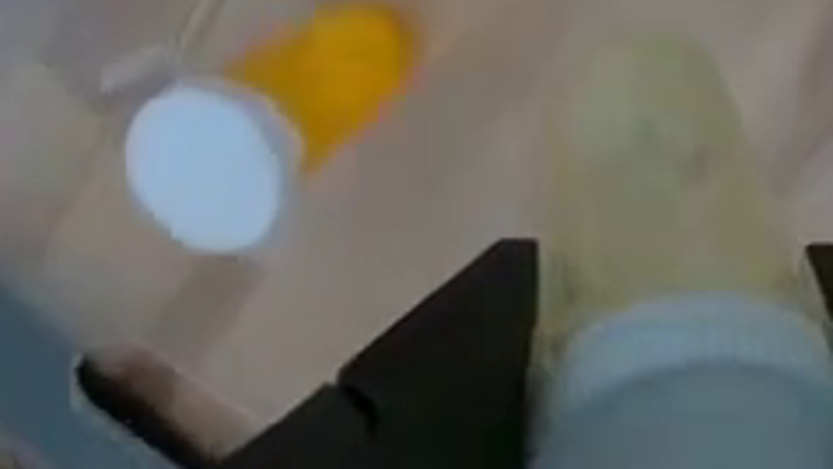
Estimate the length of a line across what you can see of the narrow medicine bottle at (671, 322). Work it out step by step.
Real span ~ 2.2 cm
Edges: (540, 322), (831, 322)
Apparent span = 831 - 540 = 291 px
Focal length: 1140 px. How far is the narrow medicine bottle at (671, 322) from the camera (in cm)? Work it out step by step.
Depth = focal length * real span / apparent span = 1140 * 2.2 / 291 = 8.6 cm
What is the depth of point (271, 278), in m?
0.256
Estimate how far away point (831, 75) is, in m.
0.213
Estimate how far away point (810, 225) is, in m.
0.224
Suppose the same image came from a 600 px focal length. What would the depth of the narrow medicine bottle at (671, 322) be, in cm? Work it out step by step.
Depth = focal length * real span / apparent span = 600 * 2.2 / 291 = 4.5 cm
